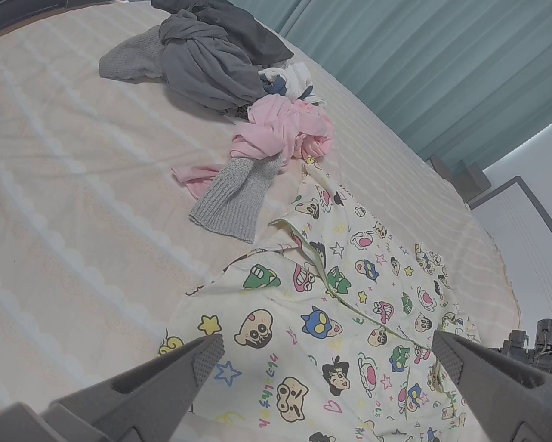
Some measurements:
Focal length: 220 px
Q1. Estimate the real-world distance between the spot at (x=252, y=257) and the spot at (x=147, y=325). In inches, please.
A1. 5.4

Q2. What's the as-the-crow-flies distance from the spot at (x=477, y=197) to the spot at (x=483, y=262)? In inches, please.
A2. 35.6

Q3. How far is the spot at (x=483, y=262) from me, looking through this camera? In inches, please.
A3. 24.2

Q4. Out of the spot at (x=477, y=197) and the spot at (x=147, y=325), which is closer in?
A4. spot at (x=147, y=325)

